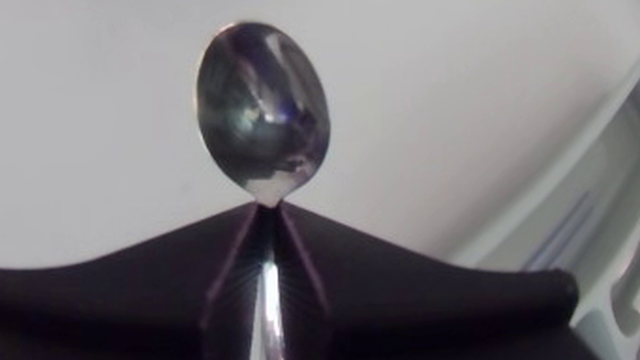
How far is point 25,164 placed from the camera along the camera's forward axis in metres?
0.205

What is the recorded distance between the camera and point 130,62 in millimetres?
238

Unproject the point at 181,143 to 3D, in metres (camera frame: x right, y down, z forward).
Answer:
(-0.079, -0.020, 0.235)

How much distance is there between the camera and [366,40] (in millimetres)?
288

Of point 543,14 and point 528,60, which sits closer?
point 528,60

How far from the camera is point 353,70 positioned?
0.278m

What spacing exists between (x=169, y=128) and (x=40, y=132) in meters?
0.081

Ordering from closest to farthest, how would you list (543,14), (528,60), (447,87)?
(447,87) < (528,60) < (543,14)

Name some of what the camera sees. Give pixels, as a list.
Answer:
- shiny metal spoon (263, 130)

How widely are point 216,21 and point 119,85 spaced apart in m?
0.078

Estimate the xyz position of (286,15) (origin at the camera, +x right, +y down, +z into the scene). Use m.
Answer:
(-0.022, -0.112, 0.276)

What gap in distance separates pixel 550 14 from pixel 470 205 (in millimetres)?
236

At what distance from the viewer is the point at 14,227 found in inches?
7.68

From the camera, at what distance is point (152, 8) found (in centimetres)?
25.1

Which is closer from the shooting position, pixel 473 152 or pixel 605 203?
pixel 473 152

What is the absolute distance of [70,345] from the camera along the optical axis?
0.139ft

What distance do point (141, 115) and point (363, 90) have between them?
0.141 meters

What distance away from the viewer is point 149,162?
0.227 meters
